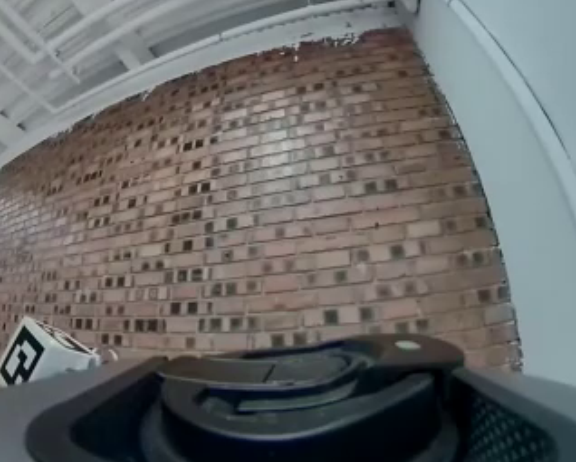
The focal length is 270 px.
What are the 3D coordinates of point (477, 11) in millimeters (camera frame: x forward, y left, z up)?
(544, -522, 621)

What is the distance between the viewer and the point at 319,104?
107.7cm

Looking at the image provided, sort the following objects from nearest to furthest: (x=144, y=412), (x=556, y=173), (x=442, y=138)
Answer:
(x=144, y=412), (x=556, y=173), (x=442, y=138)

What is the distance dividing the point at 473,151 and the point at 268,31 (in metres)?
1.268

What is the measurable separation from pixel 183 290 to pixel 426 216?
2.864 ft

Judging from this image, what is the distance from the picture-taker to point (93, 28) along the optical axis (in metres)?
1.297

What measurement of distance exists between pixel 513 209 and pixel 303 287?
66.2cm

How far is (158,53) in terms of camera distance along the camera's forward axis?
1663 mm

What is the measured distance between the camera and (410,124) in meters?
0.942

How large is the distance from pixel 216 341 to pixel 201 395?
0.863 m

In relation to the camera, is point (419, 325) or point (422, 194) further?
point (422, 194)

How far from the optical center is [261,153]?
41.86 inches

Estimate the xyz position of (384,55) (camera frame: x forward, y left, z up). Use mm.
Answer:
(1091, -437, 813)

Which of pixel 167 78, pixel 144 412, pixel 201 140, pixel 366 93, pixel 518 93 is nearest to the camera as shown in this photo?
pixel 144 412

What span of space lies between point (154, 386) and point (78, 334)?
134.8 centimetres

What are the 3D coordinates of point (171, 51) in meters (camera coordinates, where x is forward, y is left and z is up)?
(1.660, 0.833, 1.253)

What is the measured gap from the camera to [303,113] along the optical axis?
108.0cm

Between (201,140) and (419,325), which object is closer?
(419,325)

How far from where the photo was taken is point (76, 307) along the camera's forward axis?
107.2cm

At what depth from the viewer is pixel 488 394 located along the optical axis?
6.6cm

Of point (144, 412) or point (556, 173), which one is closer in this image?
point (144, 412)

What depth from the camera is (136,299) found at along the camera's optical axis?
0.994 m

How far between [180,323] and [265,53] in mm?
1332
